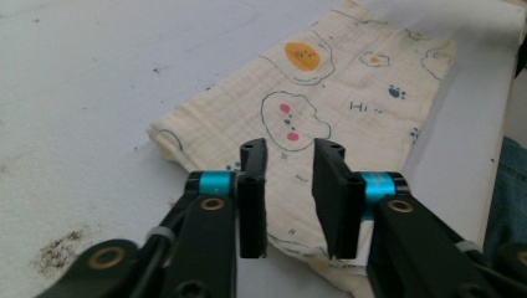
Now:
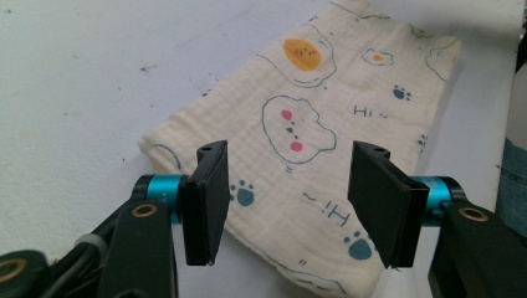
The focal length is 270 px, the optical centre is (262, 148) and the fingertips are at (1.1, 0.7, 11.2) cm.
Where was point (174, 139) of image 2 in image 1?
[177, 125]
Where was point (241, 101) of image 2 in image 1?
[242, 94]
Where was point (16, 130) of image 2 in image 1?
[41, 122]
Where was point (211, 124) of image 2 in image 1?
[212, 113]
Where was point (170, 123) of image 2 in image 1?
[175, 112]
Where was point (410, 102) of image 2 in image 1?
[405, 100]
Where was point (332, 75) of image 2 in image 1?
[330, 74]
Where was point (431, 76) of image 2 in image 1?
[427, 76]
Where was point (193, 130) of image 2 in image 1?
[195, 118]
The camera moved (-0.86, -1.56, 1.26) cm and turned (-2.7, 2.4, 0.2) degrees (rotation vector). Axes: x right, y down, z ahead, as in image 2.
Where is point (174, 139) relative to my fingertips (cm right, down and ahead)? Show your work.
Same point in image 1: (177, 125)
Lens distortion: small
Corrected for the turn = (177, 125) rotated by (2.7, -2.4, -0.2) degrees = (164, 112)
Parallax in y = 112 - 139 = -27 px
Pixels from centre = 112 - 148 = -36 px
Depth = (focal length × move down - pixels from centre × move ahead) / parallax = (270 × (-1.56) - (-36) × 1.26) / (-27) = (-421.2 - (-45.36)) / (-27) = -375.84 / (-27) = 13.9 cm
Right of the camera = (x - centre x) × depth / focal length = (174 - 262) × 13.9 / 270 = -4.5 cm
Down from the camera = (y - centre y) × depth / focal length = (139 - 148) × 13.9 / 270 = -0.5 cm
From the fingertips = (right, down, depth) - fingertips = (-4.5, -0.5, 13.9) - (1.1, 0.7, 11.2) = (-5.6, -1.2, 2.7) cm
Between the fingers? no
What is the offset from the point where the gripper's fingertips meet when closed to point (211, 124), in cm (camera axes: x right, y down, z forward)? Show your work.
Same point in image 1: (212, 113)
Lens distortion: small
Corrected for the turn = (212, 113) rotated by (2.7, -2.4, -0.2) degrees = (200, 100)
Parallax in y = 100 - 124 = -24 px
Pixels from centre = 100 - 148 = -48 px
Depth = (focal length × move down - pixels from centre × move ahead) / parallax = (270 × (-1.56) - (-48) × 1.26) / (-24) = (-421.2 - (-60.48)) / (-24) = -360.72 / (-24) = 15.0 cm
Right of the camera = (x - centre x) × depth / focal length = (211 - 262) × 15.0 / 270 = -2.8 cm
Down from the camera = (y - centre y) × depth / focal length = (124 - 148) × 15.0 / 270 = -1.3 cm
From the fingertips = (right, down, depth) - fingertips = (-2.8, -1.3, 15.0) - (1.1, 0.7, 11.2) = (-3.9, -2.0, 3.8) cm
Between the fingers? no
